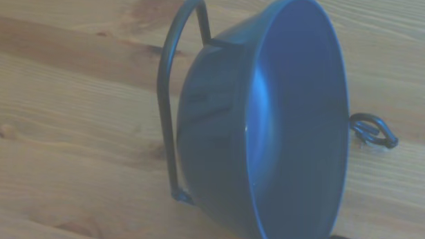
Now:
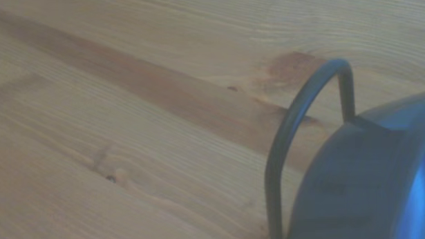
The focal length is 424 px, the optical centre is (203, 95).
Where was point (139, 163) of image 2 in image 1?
[24, 116]
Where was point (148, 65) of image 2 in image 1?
[10, 21]
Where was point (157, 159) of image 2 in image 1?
[43, 109]
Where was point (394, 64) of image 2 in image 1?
out of view
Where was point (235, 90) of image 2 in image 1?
[105, 35]
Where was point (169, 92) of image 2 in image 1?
[39, 45]
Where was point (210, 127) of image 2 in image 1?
[88, 72]
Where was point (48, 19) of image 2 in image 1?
out of view
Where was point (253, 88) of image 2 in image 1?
[121, 31]
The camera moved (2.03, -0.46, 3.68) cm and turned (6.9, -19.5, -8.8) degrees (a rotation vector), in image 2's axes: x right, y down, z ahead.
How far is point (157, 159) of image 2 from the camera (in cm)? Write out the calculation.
Same point in image 1: (43, 109)
Lens distortion: small
With the camera's turn undone = (43, 109) rotated by (-6.9, 19.5, 8.8) degrees = (189, 146)
Disparity in x = 189 - 157 = 32 px
Pixels from centre = 189 - 203 = -14 px
Depth = (focal length * move right - pixels from centre * move ahead) / disparity = (424 * 2.03 - (-14) * 3.68) / 32 = (860.72 - (-51.52)) / 32 = 912.24 / 32 = 28.5 cm
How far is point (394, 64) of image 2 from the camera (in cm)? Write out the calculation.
Same point in image 1: out of view, so can't triangulate
Estimated depth: about 27.8 cm
